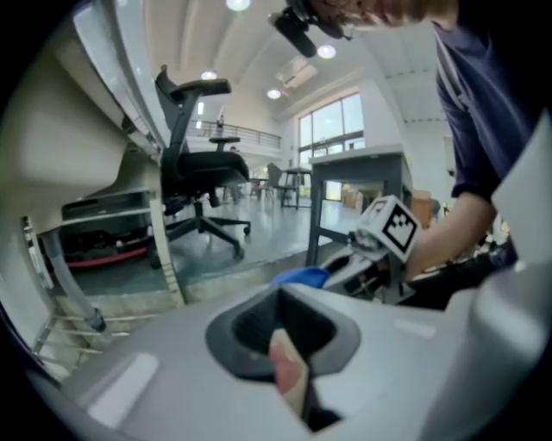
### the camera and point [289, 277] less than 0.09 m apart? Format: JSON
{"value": false}

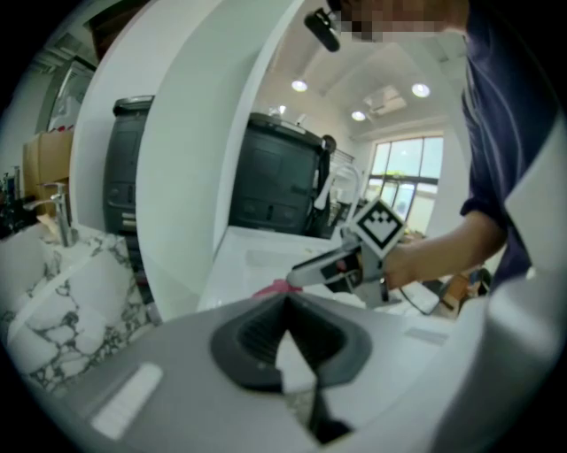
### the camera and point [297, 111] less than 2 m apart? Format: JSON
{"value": false}

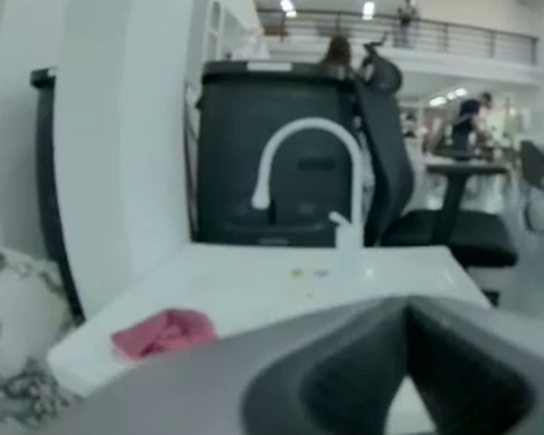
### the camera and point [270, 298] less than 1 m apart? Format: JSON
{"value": true}

